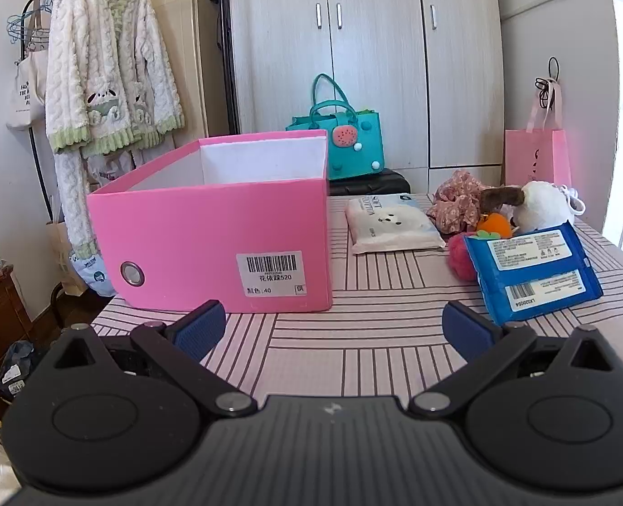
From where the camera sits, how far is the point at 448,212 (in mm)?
351

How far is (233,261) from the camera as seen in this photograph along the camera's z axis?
0.25m

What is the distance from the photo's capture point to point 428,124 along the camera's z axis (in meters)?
1.16

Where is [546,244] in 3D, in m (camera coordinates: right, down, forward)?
(0.209, -0.003, 0.251)

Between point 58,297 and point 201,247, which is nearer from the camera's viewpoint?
point 201,247

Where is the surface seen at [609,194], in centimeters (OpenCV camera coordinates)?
(77.3, -13.3, 61.7)

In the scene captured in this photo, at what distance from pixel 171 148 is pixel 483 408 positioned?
4.563ft

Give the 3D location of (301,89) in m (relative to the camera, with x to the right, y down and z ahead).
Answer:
(-0.041, -0.574, 1.096)

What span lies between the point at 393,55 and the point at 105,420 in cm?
127.6

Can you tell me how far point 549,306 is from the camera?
0.23 metres

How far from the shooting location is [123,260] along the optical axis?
26.0cm

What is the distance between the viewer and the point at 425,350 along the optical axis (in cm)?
22.1

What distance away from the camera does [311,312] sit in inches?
10.81

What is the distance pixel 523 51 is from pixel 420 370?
1.29 meters

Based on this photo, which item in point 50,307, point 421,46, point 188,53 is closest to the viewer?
point 421,46

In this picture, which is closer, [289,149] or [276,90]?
[289,149]

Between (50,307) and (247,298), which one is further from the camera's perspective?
(50,307)

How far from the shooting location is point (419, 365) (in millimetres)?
210

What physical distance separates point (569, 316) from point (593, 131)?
30.95 inches

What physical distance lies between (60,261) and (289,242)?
57.21 inches

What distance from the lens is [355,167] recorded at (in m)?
1.05

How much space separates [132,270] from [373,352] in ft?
0.68

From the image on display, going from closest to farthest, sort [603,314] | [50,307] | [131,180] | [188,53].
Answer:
1. [603,314]
2. [131,180]
3. [188,53]
4. [50,307]
